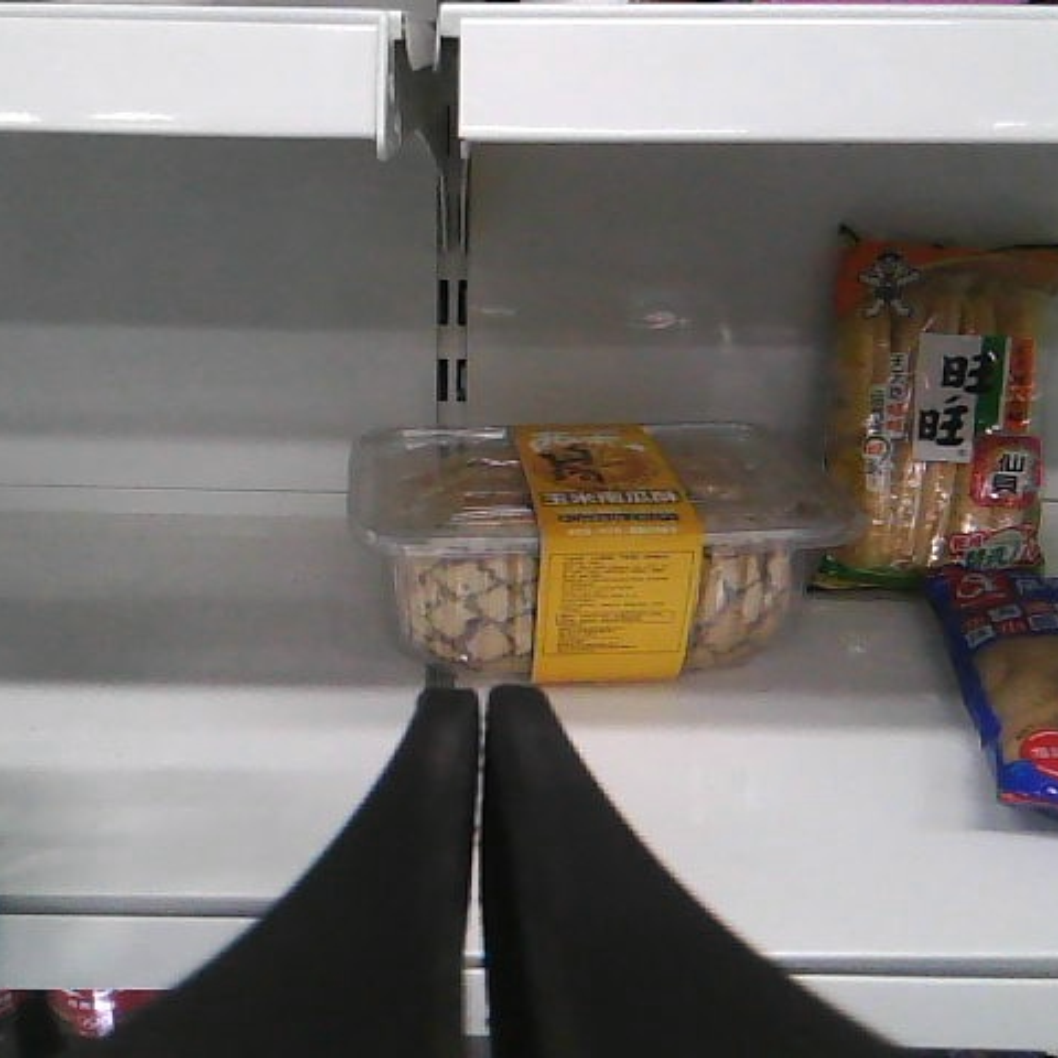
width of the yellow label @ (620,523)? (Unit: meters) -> 0.072
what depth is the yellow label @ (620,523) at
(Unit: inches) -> 19.2
